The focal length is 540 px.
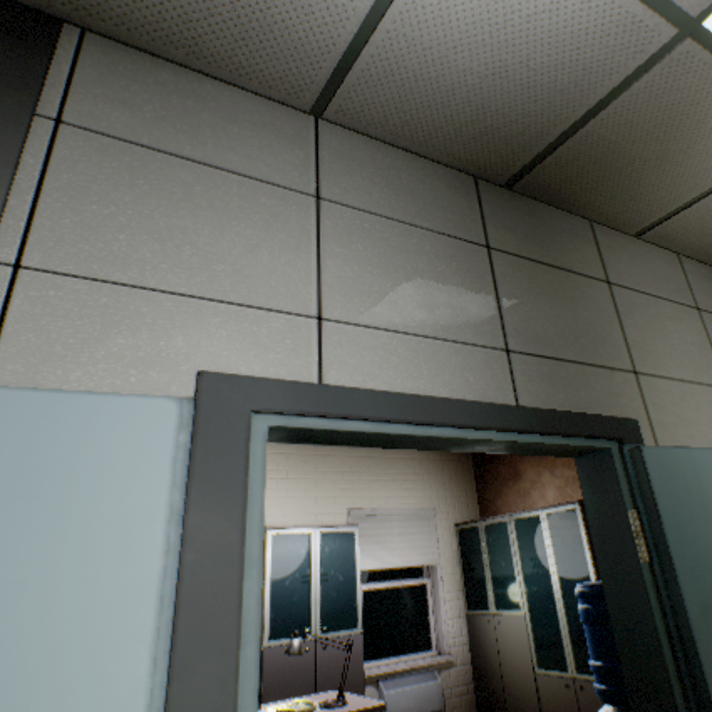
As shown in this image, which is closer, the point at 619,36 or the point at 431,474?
the point at 619,36

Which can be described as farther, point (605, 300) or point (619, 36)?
point (605, 300)

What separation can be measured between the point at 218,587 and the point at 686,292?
9.74 ft

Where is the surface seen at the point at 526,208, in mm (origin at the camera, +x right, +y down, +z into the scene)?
(855, -738, 2534)

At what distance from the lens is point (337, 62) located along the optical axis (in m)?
1.80

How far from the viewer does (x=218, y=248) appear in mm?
1661

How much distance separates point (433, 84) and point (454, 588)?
688 centimetres

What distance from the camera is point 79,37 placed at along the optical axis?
1.68m

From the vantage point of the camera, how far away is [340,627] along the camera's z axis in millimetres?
5983

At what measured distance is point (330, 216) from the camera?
6.29 ft

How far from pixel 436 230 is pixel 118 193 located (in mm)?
1182

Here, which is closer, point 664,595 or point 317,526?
point 664,595

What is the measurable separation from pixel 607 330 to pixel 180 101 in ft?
6.80

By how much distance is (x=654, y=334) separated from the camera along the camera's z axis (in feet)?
8.78

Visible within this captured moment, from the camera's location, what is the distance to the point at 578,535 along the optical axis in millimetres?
5734

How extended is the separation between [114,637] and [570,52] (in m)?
2.11

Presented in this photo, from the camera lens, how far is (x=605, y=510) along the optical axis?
2.20 meters

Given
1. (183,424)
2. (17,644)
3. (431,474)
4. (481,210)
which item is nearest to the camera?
(17,644)

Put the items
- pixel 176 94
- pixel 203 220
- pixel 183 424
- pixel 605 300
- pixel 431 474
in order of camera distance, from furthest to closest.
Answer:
pixel 431 474, pixel 605 300, pixel 176 94, pixel 203 220, pixel 183 424

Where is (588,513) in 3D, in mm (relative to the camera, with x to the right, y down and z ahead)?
(986, 649, 2266)

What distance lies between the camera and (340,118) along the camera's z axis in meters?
2.05

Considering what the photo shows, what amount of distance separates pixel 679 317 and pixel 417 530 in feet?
17.1

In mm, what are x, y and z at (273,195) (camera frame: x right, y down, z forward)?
(-277, -564, 1830)
